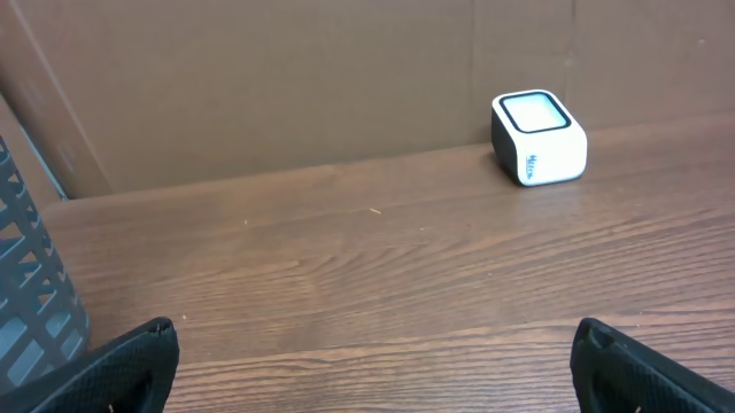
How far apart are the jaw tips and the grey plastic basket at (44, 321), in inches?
About 10.6 in.
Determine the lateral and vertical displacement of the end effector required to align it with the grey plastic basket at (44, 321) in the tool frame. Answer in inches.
Left by 8.6 in; down by 4.2 in.
